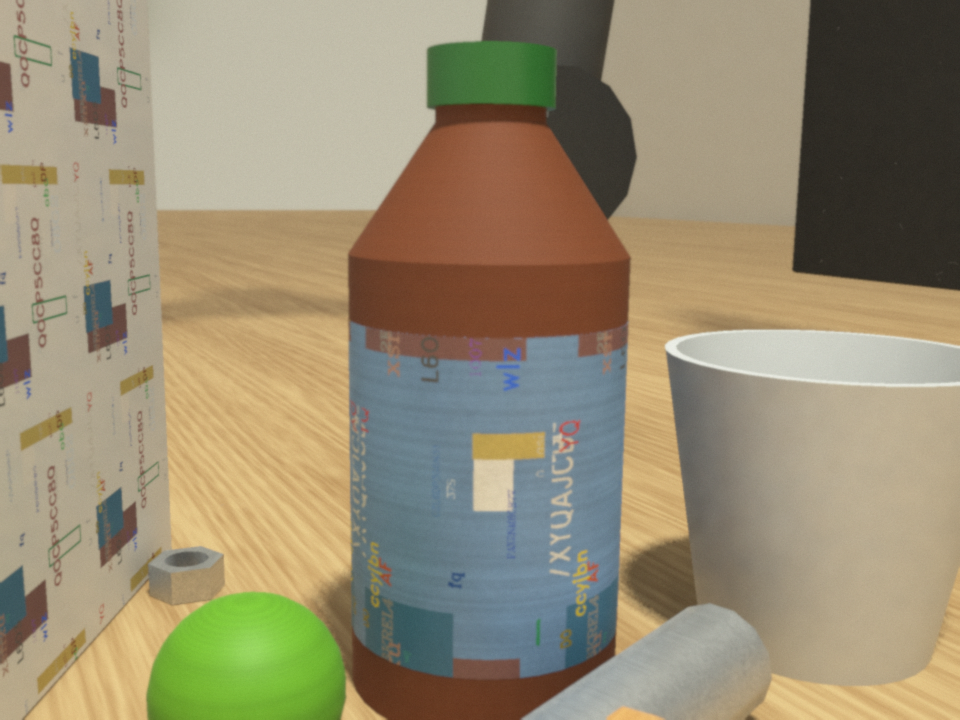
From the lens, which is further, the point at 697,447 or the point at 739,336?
the point at 739,336

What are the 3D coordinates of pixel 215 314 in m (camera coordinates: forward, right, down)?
(0.933, -0.250, -0.043)

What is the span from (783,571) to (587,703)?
7.9cm

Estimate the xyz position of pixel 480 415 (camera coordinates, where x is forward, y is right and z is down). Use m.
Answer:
(0.208, 0.000, 0.012)

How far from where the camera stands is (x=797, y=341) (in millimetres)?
305

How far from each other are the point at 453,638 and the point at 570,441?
51 millimetres

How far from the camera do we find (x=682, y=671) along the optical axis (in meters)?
0.203

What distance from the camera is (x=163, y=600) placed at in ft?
0.958

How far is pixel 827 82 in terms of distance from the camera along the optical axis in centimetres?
47.7

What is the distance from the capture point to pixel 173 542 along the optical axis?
1.118 ft

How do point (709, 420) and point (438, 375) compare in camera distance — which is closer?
point (438, 375)

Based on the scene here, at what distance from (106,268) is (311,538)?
0.124 metres

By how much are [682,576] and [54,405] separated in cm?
19.4

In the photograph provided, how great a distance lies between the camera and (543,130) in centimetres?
22.2

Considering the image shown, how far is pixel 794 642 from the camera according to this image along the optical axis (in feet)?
0.812

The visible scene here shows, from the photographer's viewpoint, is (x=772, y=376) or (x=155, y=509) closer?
(x=772, y=376)

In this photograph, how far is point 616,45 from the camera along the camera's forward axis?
4203 millimetres
